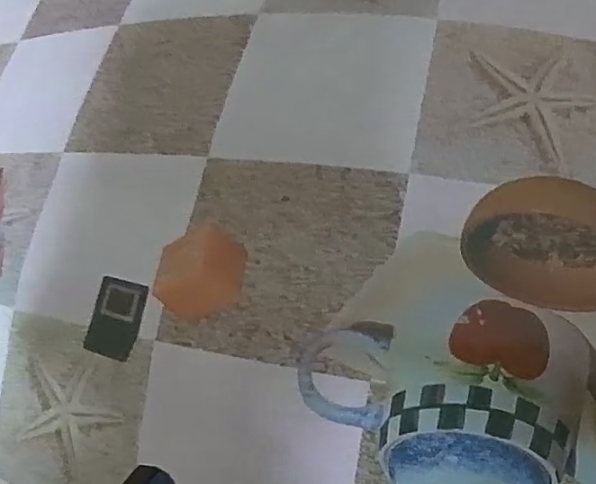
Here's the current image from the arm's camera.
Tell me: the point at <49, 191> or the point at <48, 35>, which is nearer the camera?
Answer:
The point at <49, 191>.
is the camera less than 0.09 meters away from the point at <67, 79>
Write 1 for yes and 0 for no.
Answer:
0
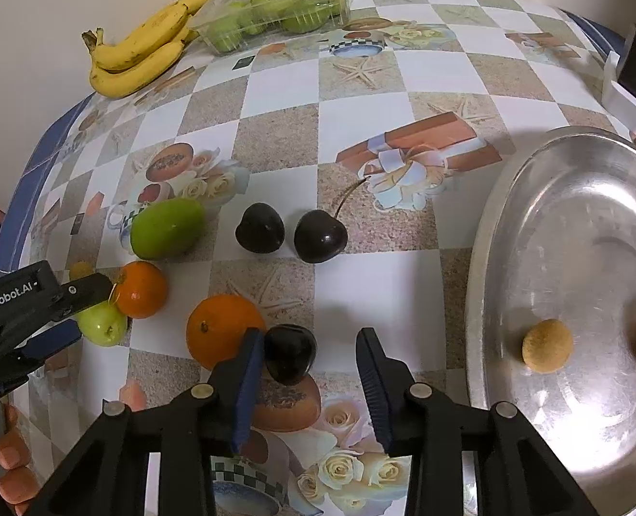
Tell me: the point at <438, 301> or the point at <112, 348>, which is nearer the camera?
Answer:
The point at <438, 301>.
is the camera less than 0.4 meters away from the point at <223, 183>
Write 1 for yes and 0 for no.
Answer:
1
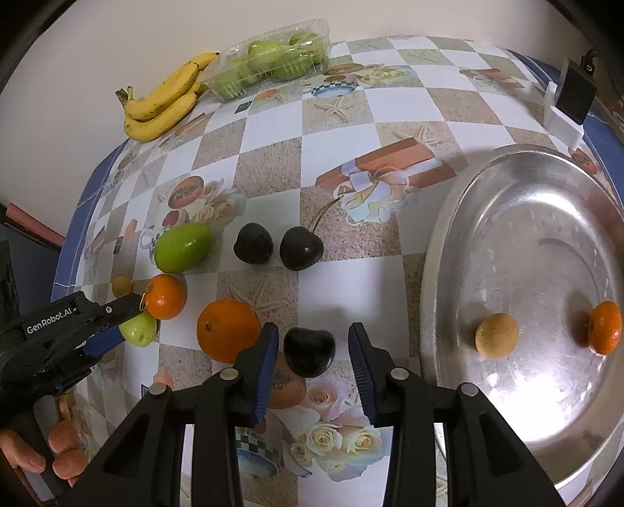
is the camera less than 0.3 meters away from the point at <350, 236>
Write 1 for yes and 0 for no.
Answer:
1
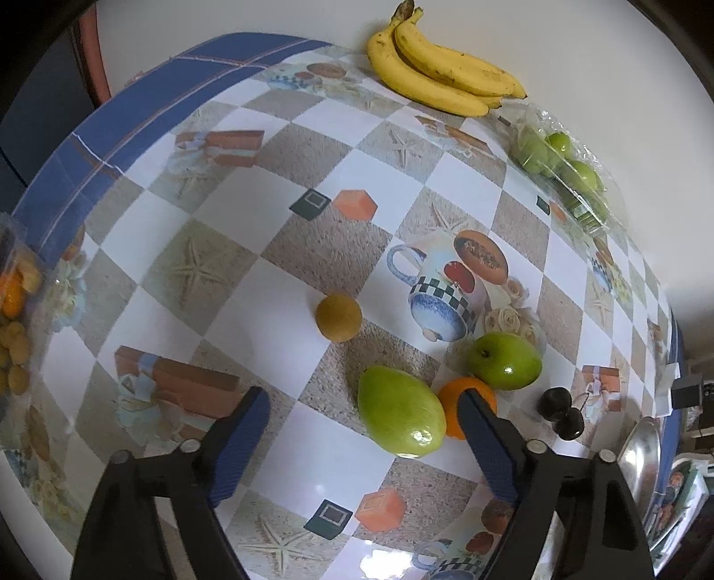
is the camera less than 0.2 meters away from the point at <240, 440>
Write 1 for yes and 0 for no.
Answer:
1
